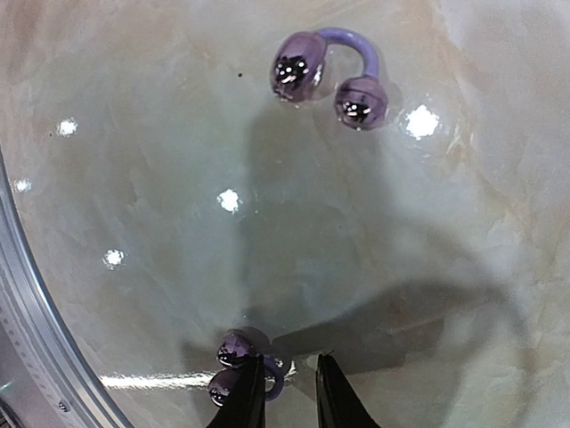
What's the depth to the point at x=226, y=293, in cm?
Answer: 9.8cm
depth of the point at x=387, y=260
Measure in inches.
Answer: 3.2in
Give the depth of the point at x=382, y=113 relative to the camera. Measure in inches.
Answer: 2.6in
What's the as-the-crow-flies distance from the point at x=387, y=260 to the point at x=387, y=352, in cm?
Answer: 3.2cm
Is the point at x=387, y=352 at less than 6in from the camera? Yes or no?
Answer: yes
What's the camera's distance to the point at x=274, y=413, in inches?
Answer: 4.2in
